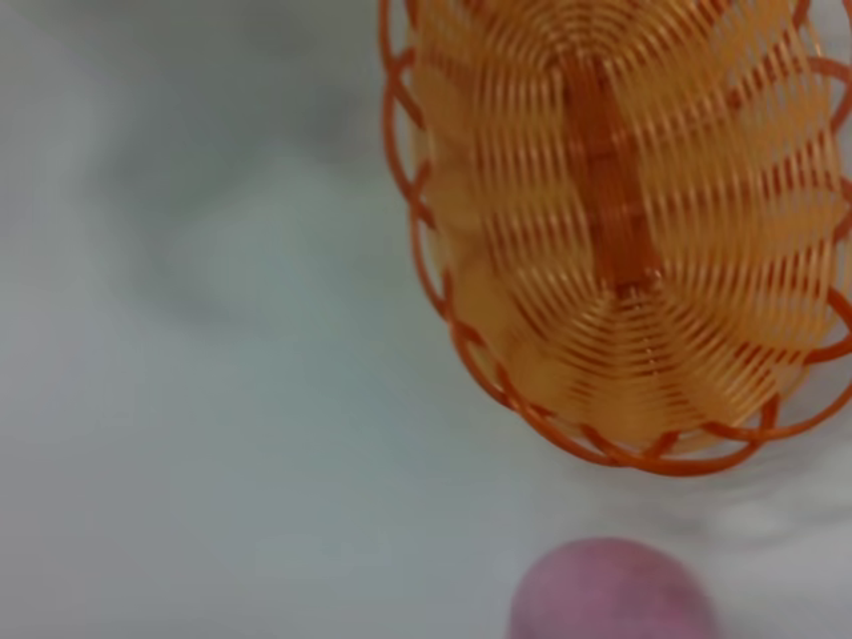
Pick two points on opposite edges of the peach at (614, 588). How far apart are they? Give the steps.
True size ≈ 4.9 cm
Edges: (517, 588), (700, 588)
Apparent size = 700 - 517 = 183 px
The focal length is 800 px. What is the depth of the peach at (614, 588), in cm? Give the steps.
Depth = focal length × true size / apparent size = 800 × 4.9 / 183 = 21.4 cm
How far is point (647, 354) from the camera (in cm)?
22.0
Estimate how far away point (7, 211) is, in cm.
25.2
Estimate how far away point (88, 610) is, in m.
0.23
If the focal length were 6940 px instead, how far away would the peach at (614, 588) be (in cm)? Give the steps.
Depth = focal length × true size / apparent size = 6940 × 4.9 / 183 = 185.8 cm
